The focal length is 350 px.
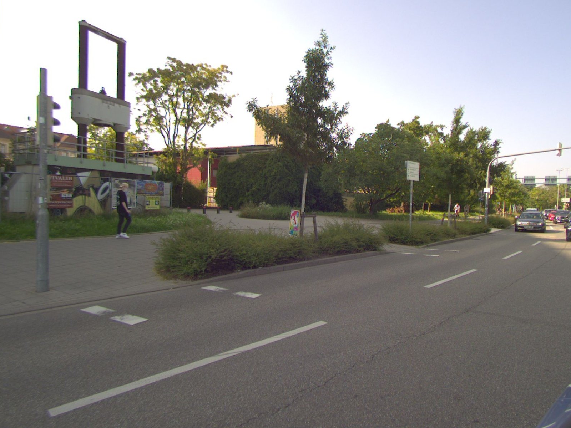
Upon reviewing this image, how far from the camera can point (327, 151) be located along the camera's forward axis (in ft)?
33.1

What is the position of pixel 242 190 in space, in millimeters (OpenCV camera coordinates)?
(-4423, -2334, 36478)

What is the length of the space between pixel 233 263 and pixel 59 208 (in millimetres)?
10403

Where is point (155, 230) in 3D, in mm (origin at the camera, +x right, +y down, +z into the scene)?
(-4803, 604, 13258)

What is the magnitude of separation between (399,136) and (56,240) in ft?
78.4

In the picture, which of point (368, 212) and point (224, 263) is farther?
point (368, 212)

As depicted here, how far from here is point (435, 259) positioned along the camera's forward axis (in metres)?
10.2

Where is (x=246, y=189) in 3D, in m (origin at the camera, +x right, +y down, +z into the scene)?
(-3.92, -2.42, 36.27)

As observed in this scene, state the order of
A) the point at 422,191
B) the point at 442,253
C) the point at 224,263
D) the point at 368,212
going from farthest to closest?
the point at 368,212 > the point at 422,191 > the point at 442,253 > the point at 224,263

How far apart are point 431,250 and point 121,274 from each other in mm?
9907

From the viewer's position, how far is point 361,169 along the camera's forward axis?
27.6m

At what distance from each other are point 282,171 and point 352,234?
23.3 metres

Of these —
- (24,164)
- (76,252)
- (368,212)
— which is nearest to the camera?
(76,252)

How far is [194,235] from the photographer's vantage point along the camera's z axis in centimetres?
780

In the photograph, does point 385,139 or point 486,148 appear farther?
point 486,148

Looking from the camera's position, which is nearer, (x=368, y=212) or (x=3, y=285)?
(x=3, y=285)

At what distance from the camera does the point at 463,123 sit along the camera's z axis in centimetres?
1825

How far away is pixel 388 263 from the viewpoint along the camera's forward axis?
931 cm

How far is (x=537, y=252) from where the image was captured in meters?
12.2

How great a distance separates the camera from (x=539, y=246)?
46.3 ft

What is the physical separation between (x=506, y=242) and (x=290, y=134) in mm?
12344

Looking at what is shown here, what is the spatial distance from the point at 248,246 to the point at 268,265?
599 millimetres

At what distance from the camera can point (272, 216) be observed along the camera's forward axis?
2378 centimetres
